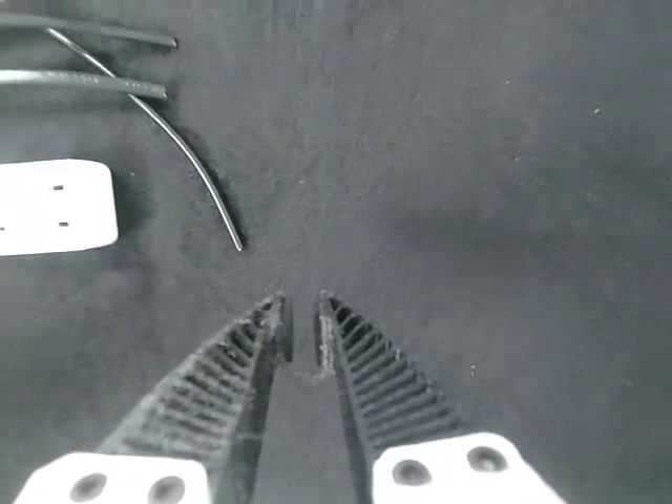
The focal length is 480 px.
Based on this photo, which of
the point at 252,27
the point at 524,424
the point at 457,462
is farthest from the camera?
the point at 524,424

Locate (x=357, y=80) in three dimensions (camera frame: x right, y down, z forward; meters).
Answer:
(0.010, -0.059, 0.171)

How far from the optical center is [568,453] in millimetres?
193

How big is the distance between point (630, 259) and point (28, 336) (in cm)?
23.1

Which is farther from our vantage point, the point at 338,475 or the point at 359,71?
the point at 338,475

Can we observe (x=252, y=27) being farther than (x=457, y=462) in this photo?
Yes

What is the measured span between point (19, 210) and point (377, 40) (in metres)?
0.132

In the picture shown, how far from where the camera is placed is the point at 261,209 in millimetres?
177

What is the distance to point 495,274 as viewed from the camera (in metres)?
0.182

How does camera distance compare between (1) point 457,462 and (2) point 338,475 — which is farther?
(2) point 338,475

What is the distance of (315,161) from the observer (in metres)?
0.175

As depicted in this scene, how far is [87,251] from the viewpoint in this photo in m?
0.178

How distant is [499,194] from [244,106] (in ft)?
0.325

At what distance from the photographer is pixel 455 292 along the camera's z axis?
0.600 feet

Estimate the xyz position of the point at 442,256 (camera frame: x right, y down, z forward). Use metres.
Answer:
(0.043, 0.004, 0.181)

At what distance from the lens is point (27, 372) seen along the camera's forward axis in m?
0.183

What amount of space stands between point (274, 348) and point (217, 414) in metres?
0.028

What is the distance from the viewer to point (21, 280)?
0.179m

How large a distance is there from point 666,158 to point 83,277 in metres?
0.222

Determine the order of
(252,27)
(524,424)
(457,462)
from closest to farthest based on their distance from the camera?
(457,462)
(252,27)
(524,424)

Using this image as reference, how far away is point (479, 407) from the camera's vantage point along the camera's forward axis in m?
0.190

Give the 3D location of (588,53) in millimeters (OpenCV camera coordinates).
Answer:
(93, -69, 172)

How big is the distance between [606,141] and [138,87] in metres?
0.170
